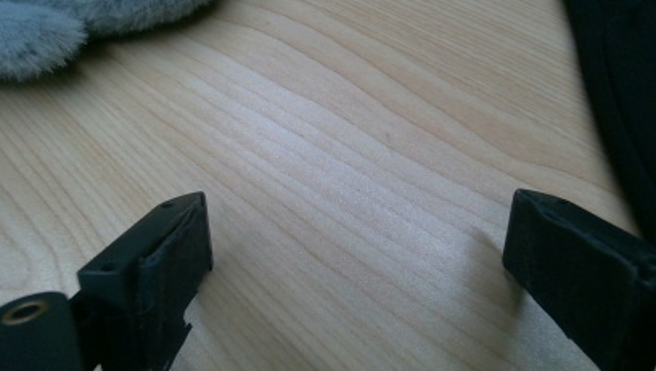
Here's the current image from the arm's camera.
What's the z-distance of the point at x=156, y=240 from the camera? 63 mm
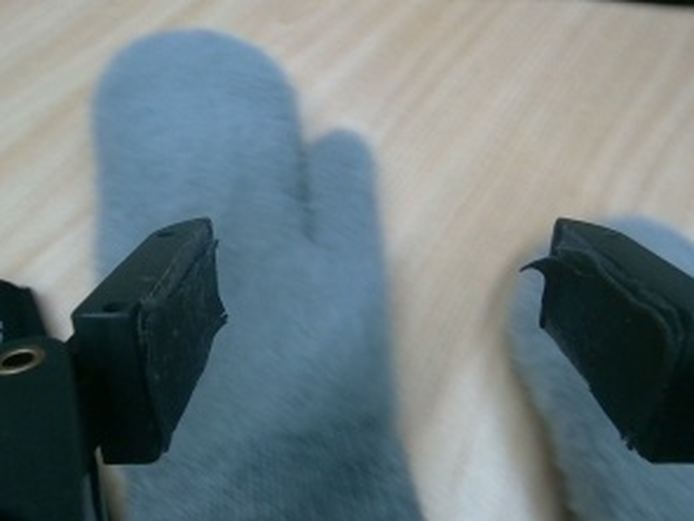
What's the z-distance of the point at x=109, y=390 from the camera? 73 mm
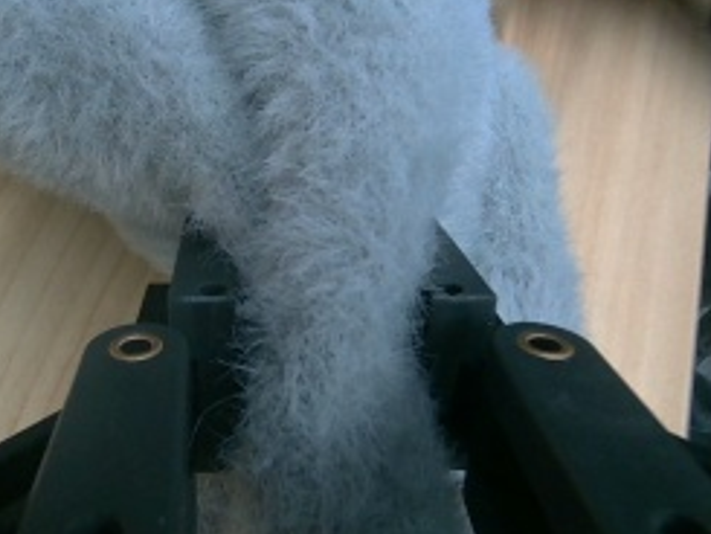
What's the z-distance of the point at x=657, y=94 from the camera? 294 mm
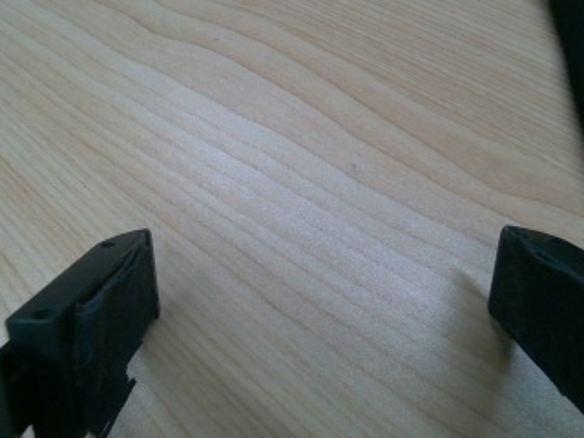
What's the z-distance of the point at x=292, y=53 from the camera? 144 mm
